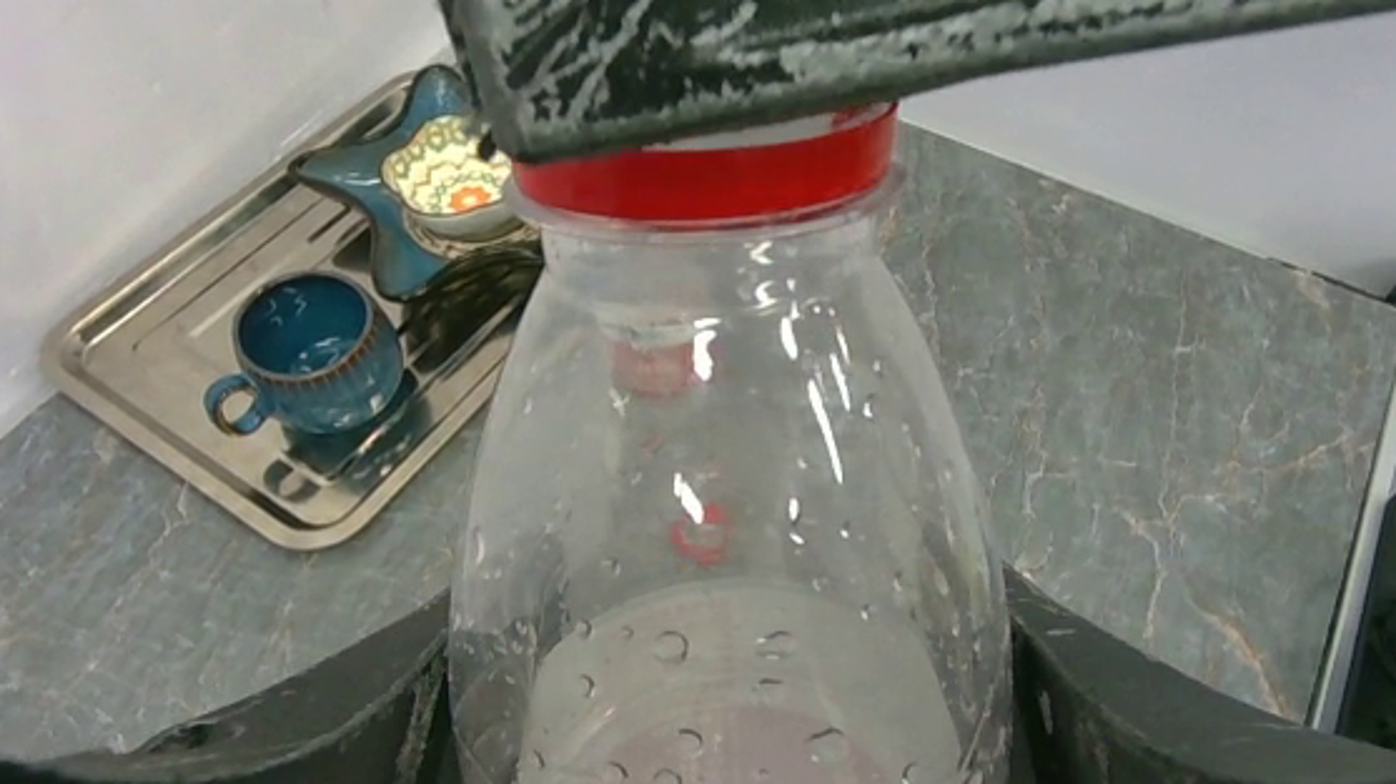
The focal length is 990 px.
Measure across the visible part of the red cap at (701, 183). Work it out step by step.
Physical size ≈ 2.8 cm
Edge pixels: (550, 208), (894, 152)
Size in the image = √((894 - 550)² + (208 - 152)²) = 349 px
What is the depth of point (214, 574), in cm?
52.0
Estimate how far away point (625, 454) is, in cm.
7.9
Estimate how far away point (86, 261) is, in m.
0.605
